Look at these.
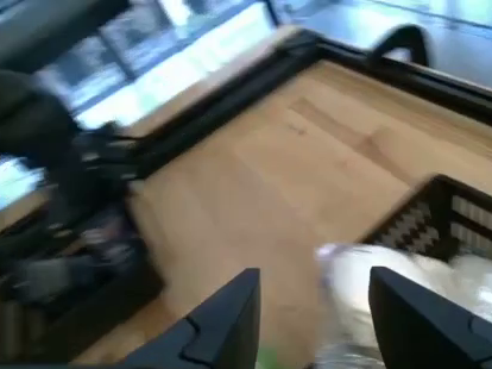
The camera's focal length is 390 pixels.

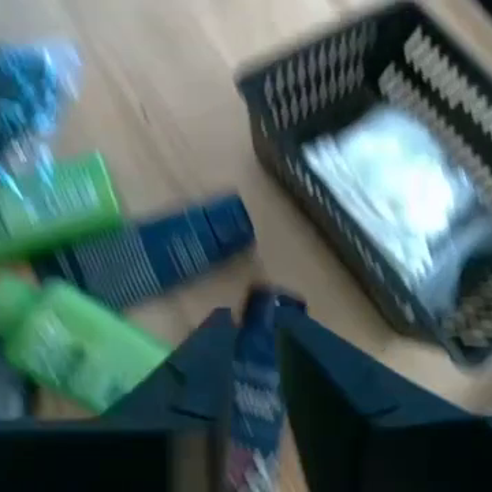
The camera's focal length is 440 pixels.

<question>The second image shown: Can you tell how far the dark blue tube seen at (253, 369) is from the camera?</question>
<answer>0.181 meters</answer>
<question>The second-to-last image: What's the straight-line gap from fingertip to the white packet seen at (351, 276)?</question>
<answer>0.102 meters</answer>
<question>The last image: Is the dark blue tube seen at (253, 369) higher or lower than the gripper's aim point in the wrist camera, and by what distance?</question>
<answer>down 0.055 meters</answer>
